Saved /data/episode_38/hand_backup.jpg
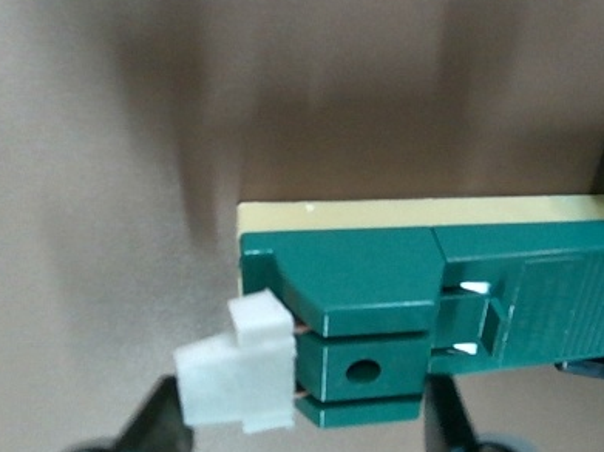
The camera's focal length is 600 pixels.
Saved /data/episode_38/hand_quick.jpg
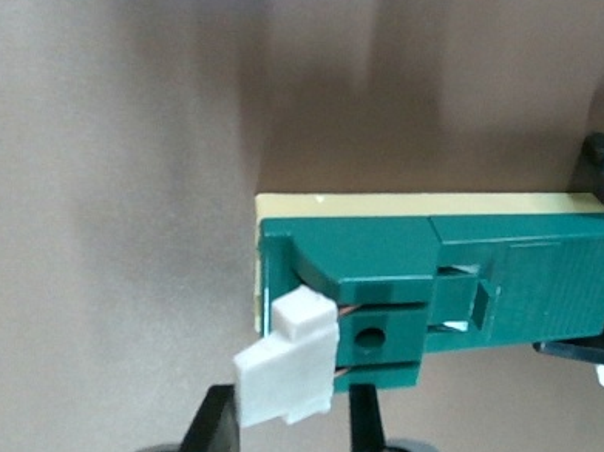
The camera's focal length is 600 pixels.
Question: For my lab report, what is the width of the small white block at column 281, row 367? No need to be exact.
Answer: 0.03 meters

